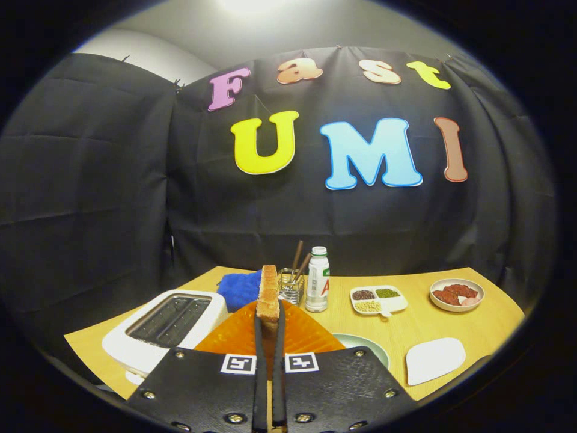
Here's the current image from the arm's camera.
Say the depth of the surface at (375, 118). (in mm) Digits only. 622
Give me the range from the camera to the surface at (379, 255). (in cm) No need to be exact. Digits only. 66
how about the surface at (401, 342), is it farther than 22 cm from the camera Yes
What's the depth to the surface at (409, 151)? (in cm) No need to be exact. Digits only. 59
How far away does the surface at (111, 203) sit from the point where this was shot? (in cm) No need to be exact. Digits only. 63
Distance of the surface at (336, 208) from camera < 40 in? Yes
